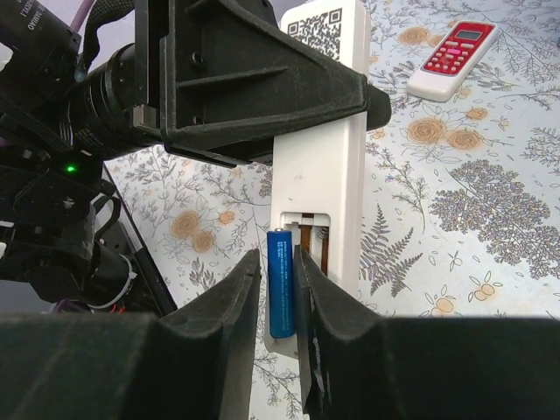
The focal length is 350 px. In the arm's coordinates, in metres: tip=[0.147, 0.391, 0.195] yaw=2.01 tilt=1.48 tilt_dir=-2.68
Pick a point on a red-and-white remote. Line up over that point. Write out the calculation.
Red-and-white remote: at (455, 57)
Going straight down, the gripper lands at: (277, 258)
Gap right in the image ≈ 0.169 m
Gap up in the image ≈ 0.316 m
Image right, in the arm's axes = (cos(yaw), sin(yaw)) = (cos(2.01), sin(2.01)) = (-0.425, 0.905)
Image up, in the arm's axes = (-sin(yaw), cos(yaw)) = (-0.905, -0.425)
Move = gap right · image right + gap up · image up = 0.169 · (-0.425, 0.905) + 0.316 · (-0.905, -0.425) = (-0.358, 0.019) m
Target = tip + move = (0.147, 0.391) + (-0.358, 0.019) = (-0.211, 0.410) m
Distance to move = √((-0.358)² + 0.019²) = 0.359 m
Already lined up (within 0.02 m)? 0.359 ≥ 0.02, so no
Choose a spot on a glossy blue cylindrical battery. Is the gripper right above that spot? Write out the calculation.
Glossy blue cylindrical battery: at (280, 283)
Going straight down, the gripper lands at: (277, 258)
Gap right in the image ≈ 0.004 m
Gap up in the image ≈ -0.016 m
Image right, in the arm's axes = (cos(yaw), sin(yaw)) = (cos(2.01), sin(2.01)) = (-0.425, 0.905)
Image up, in the arm's axes = (-sin(yaw), cos(yaw)) = (-0.905, -0.425)
Move = gap right · image right + gap up · image up = 0.004 · (-0.425, 0.905) + (-0.016) · (-0.905, -0.425) = (0.013, 0.010) m
Target = tip + move = (0.147, 0.391) + (0.013, 0.010) = (0.160, 0.401) m
Distance to move = √(0.013² + 0.010²) = 0.016 m
Lined up (within 0.02 m)? 0.016 < 0.02, so yes
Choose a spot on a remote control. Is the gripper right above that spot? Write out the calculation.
Remote control: at (319, 184)
Going straight down, the gripper lands at: (277, 258)
Gap right in the image ≈ 0.026 m
Gap up in the image ≈ 0.015 m
Image right, in the arm's axes = (cos(yaw), sin(yaw)) = (cos(2.01), sin(2.01)) = (-0.425, 0.905)
Image up, in the arm's axes = (-sin(yaw), cos(yaw)) = (-0.905, -0.425)
Move = gap right · image right + gap up · image up = 0.026 · (-0.425, 0.905) + 0.015 · (-0.905, -0.425) = (-0.025, 0.017) m
Target = tip + move = (0.147, 0.391) + (-0.025, 0.017) = (0.122, 0.408) m
Distance to move = √((-0.025)² + 0.017²) = 0.030 m
Lined up (within 0.02 m)? 0.030 ≥ 0.02, so no
